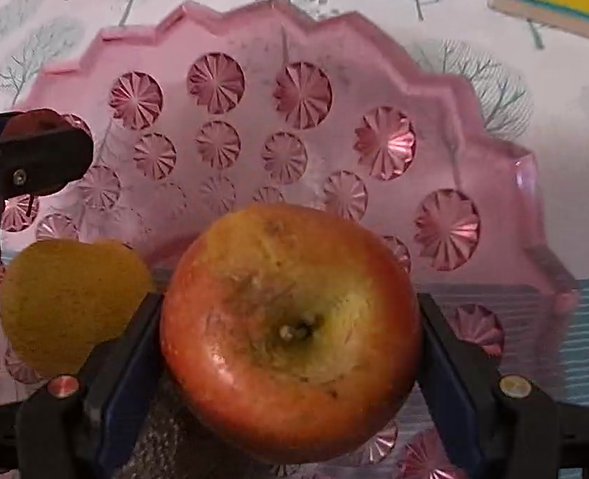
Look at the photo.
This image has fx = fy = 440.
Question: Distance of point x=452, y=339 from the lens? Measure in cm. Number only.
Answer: 9.4

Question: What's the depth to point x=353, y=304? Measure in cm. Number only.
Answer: 8.7

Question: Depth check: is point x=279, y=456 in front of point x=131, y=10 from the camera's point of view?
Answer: yes

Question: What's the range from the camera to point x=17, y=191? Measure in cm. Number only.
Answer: 10.7

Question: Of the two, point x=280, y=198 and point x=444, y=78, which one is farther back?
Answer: point x=280, y=198

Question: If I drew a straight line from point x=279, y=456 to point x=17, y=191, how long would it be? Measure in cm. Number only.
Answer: 10.0

